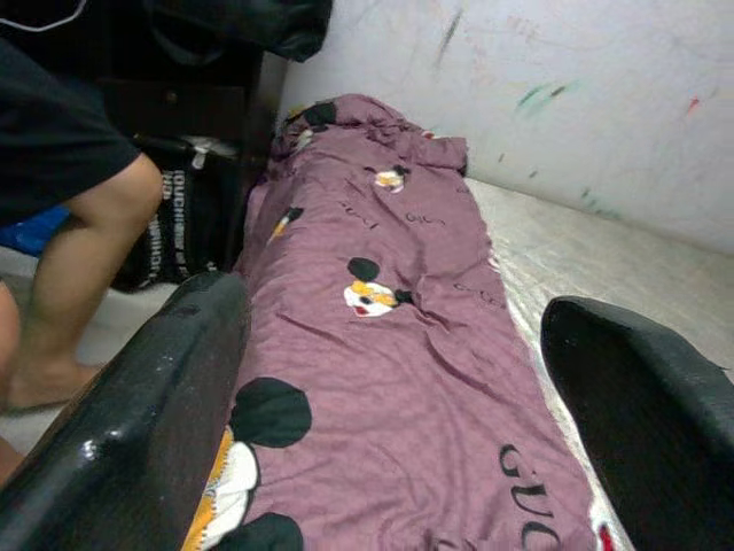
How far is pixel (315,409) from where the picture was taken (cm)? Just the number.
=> 52.8
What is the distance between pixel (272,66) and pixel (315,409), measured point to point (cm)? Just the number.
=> 81.1
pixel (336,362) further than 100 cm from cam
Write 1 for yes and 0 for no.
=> 0
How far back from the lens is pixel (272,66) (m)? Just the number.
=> 1.034
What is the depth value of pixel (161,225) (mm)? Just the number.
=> 1088
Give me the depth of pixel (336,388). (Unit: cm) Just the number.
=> 56.3
